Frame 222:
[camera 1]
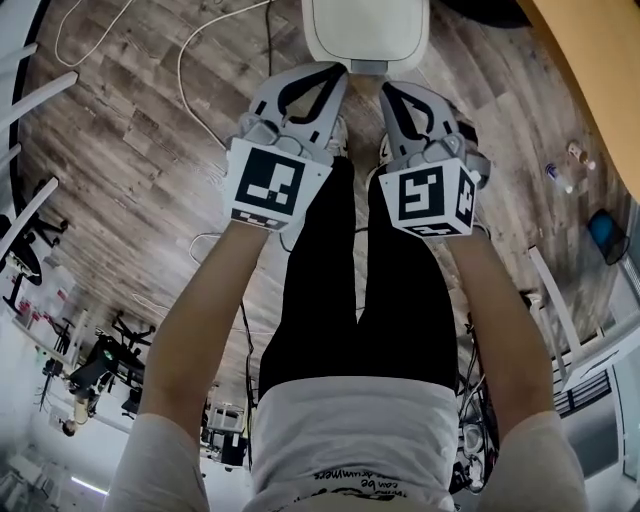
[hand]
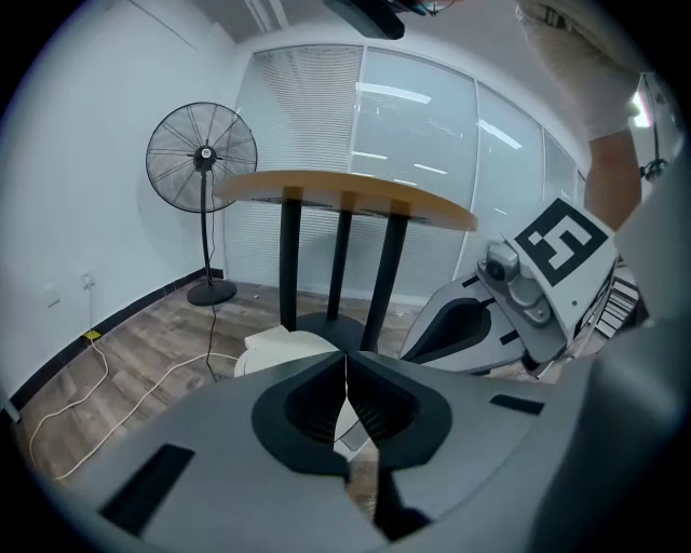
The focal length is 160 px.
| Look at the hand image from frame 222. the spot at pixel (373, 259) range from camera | 1.403 m |
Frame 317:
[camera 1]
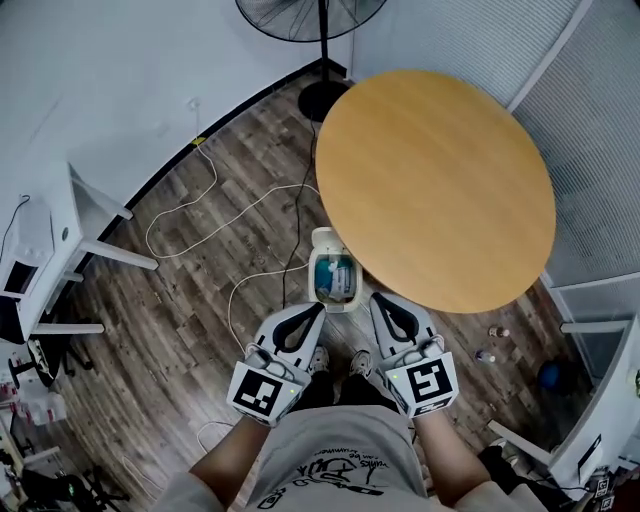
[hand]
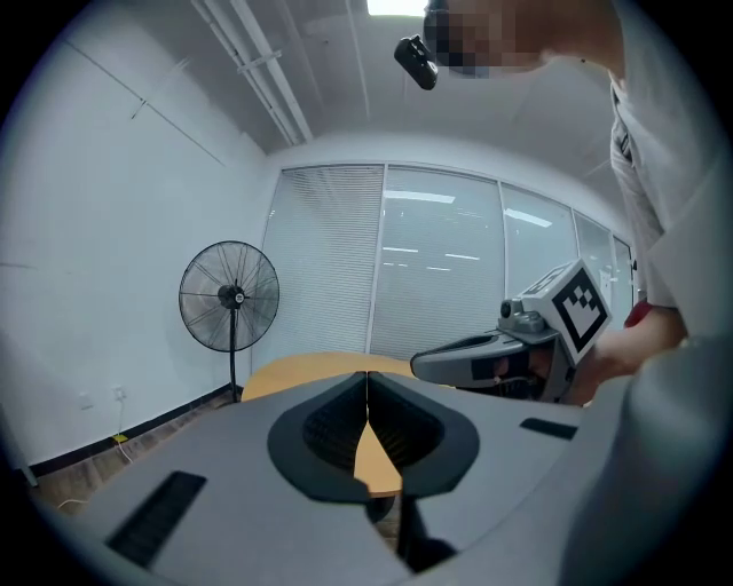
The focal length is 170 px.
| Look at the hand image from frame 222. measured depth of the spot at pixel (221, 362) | 0.668 m |
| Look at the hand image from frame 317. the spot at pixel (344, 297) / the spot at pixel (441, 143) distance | 1.864 m |
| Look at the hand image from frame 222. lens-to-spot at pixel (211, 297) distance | 1.087 m |
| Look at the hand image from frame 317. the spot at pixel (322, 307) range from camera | 1.457 m |
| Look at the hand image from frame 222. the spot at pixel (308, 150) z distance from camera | 1.129 m |
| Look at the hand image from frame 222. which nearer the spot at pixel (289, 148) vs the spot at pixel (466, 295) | The spot at pixel (466, 295) |
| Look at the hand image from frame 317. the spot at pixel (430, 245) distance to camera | 1.394 m |
